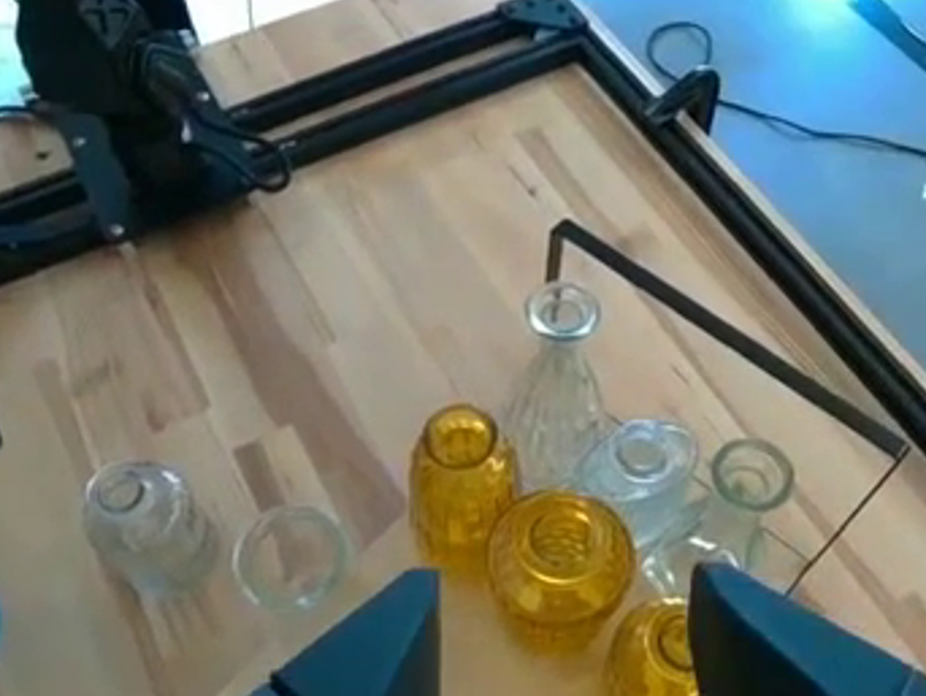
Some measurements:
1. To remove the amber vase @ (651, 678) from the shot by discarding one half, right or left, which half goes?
right
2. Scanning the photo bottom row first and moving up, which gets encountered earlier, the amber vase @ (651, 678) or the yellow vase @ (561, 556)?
the amber vase
